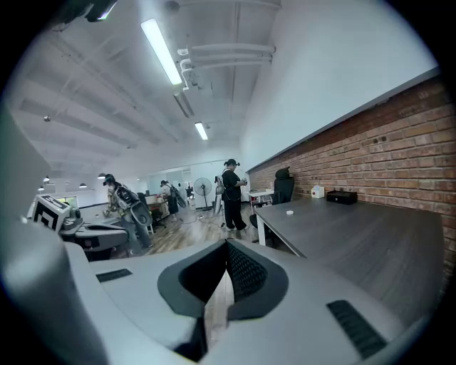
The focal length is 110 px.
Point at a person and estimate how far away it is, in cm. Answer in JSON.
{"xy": [232, 192], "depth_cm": 210.2}
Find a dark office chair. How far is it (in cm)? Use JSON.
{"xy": [284, 187], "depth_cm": 150.3}
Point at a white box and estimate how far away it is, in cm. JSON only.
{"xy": [317, 191], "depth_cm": 97.7}
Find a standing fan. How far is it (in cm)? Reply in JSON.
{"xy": [202, 187], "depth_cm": 437.1}
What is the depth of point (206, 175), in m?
4.520
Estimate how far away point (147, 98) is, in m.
1.808
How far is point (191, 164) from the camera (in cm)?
445.2
